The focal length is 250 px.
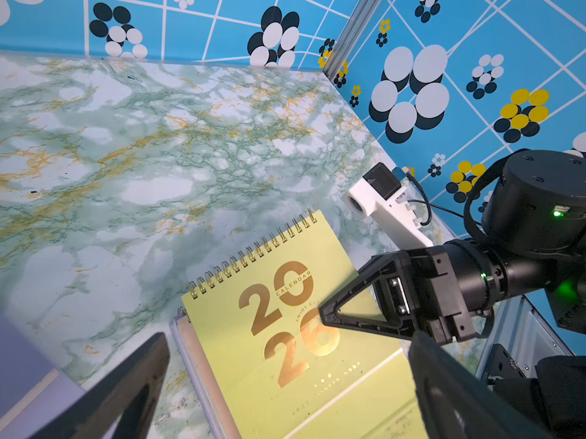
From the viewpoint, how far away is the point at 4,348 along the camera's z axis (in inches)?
7.56

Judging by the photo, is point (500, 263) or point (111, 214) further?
point (111, 214)

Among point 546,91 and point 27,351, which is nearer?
point 27,351

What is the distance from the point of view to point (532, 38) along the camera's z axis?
0.476 metres

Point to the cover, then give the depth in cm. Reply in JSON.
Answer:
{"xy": [263, 341], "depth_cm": 21.7}

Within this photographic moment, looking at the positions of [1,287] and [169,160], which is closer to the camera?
[1,287]

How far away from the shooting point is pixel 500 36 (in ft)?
1.661

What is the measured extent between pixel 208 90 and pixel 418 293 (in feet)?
1.527

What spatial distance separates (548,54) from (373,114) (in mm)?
368

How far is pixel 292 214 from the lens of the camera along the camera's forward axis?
408 millimetres

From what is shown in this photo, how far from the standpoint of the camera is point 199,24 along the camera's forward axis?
46.0cm

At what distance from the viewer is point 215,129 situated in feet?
1.372

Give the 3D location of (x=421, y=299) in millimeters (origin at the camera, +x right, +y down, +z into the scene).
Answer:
(105, 61, 210)

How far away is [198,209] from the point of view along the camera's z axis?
33.4cm

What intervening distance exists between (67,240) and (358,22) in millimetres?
809

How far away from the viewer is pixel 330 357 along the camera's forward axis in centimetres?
21.9

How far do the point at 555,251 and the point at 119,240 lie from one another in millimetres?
399

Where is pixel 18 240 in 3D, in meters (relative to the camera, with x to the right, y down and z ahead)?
(-0.267, 0.019, 0.231)
